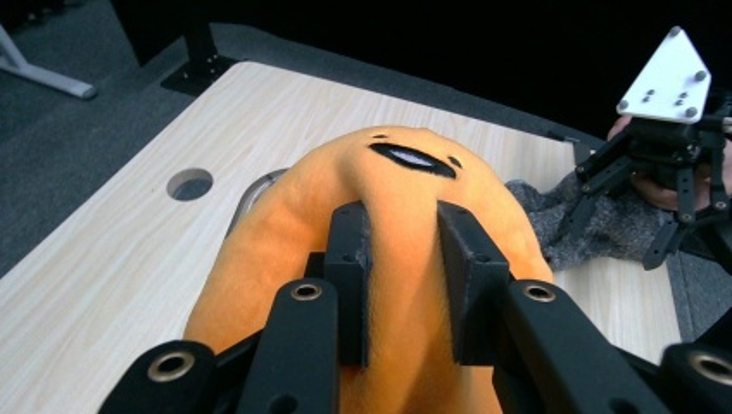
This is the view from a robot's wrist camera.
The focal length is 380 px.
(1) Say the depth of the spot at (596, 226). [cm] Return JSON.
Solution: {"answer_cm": 36.9}
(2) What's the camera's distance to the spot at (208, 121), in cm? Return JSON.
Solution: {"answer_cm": 48.7}
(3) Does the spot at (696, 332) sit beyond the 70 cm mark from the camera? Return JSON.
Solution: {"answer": true}
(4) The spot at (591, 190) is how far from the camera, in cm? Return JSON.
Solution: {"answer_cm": 34.5}
